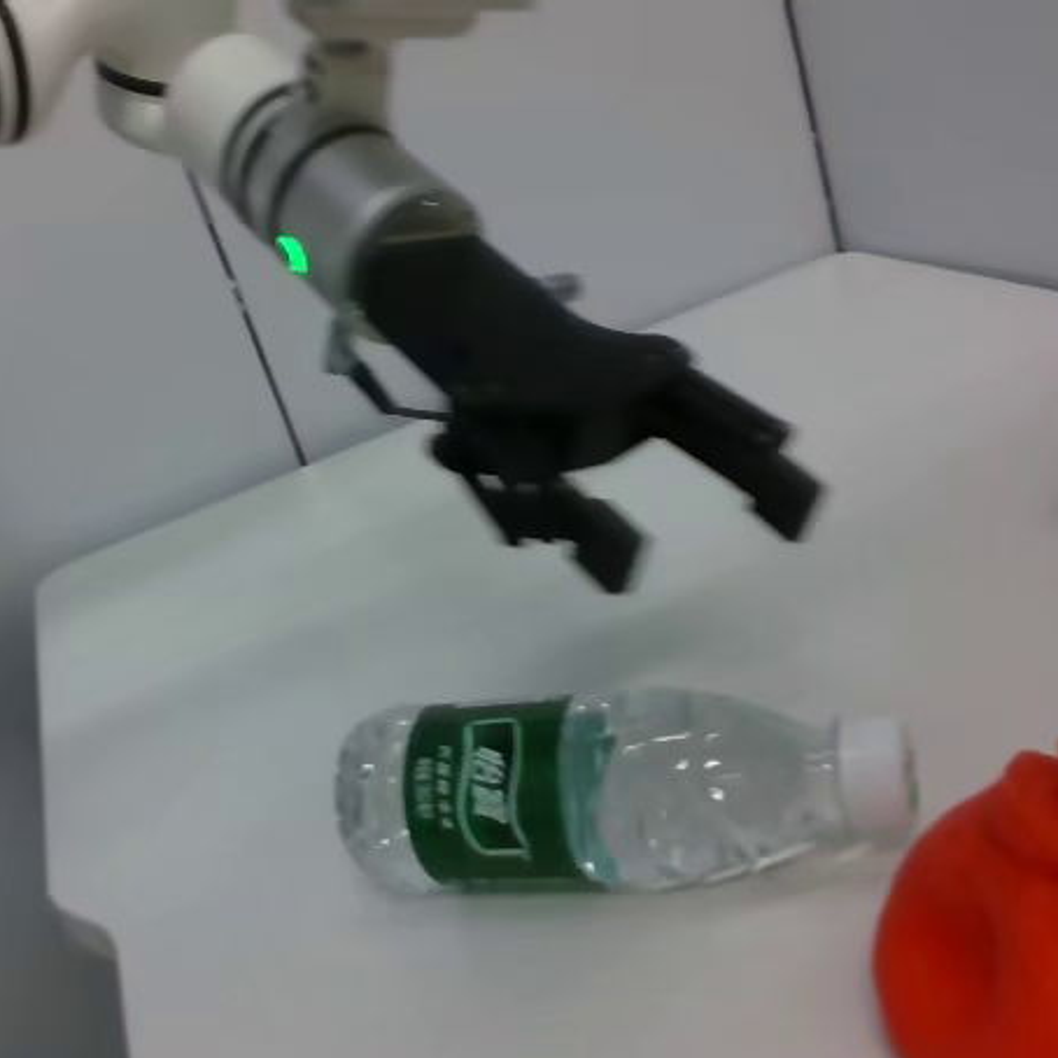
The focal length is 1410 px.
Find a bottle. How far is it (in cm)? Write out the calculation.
Position in the image: (602, 795)
Edge pixels: (334, 796), (916, 784)
Apparent size = sqrt((916 - 334)**2 + (796 - 784)**2) = 582 px
True size ~ 18.1 cm
Depth = focal length * true size / apparent size = 1410 * 18.1 / 582 = 43.9 cm
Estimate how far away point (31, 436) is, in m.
0.882
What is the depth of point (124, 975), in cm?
49.5
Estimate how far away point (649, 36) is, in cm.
90.1
